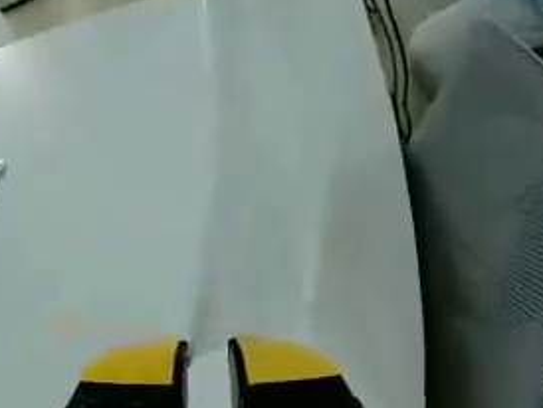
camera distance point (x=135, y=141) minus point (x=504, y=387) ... 0.281 metres
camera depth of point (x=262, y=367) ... 0.093 metres
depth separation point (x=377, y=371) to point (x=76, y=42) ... 0.446 metres
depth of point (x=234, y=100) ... 0.525 metres
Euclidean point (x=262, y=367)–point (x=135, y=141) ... 0.480 metres
